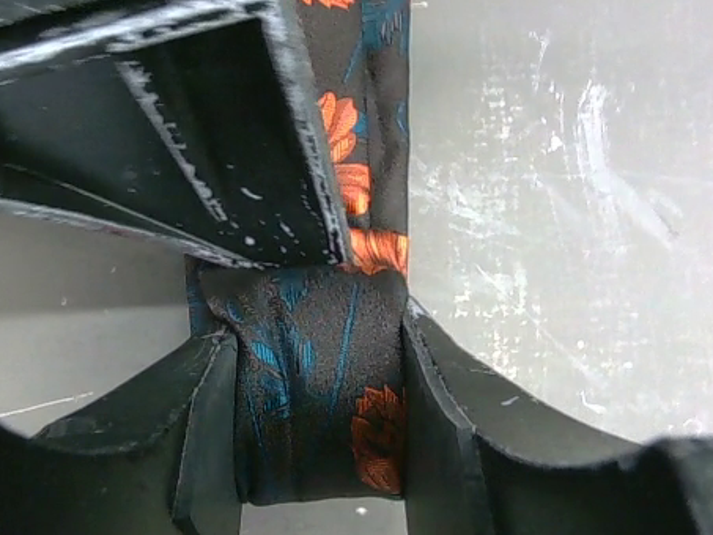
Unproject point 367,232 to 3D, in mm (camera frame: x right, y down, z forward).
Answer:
(2, -8, 139)

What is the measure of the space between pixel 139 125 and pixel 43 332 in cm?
8.8

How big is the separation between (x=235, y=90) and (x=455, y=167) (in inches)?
3.43

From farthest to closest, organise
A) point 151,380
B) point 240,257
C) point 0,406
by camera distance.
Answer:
1. point 0,406
2. point 240,257
3. point 151,380

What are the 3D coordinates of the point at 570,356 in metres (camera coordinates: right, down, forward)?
(0.057, 0.024, 0.169)

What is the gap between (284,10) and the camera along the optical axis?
7.7cm

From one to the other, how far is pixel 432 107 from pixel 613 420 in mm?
97

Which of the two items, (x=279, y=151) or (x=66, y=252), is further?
(x=66, y=252)

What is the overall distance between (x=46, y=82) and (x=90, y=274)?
81 millimetres

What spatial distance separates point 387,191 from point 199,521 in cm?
8.7

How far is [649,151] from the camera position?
0.17 metres

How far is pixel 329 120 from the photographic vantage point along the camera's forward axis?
0.469 ft

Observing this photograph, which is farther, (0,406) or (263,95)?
(0,406)

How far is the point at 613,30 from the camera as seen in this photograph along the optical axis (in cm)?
17.2

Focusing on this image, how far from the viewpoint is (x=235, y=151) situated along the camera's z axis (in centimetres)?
10.4

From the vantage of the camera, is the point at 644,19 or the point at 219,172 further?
the point at 644,19

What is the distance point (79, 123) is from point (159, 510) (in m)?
0.06

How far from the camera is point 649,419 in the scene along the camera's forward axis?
6.71 inches

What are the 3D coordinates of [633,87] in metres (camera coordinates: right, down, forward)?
(0.077, -0.050, 0.172)

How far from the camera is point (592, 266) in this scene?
170mm

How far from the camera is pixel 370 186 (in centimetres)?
14.5

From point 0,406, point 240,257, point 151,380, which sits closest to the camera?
point 151,380

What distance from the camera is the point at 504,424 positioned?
78 mm
